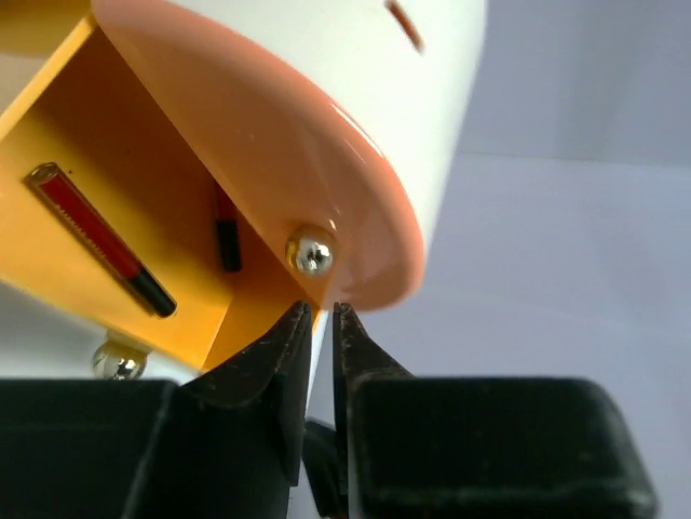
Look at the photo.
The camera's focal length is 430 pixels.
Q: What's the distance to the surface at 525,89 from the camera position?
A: Roughly 53.2 centimetres from the viewpoint.
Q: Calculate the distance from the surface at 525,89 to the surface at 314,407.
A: roughly 57.5 centimetres
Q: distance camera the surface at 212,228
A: Looks like 28.6 centimetres.
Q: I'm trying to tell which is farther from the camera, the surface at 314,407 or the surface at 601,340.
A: The surface at 314,407, I'd say.
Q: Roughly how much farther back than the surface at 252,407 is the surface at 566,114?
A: Roughly 50.3 centimetres farther from the camera.
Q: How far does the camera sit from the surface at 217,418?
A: Its depth is about 4.5 centimetres.
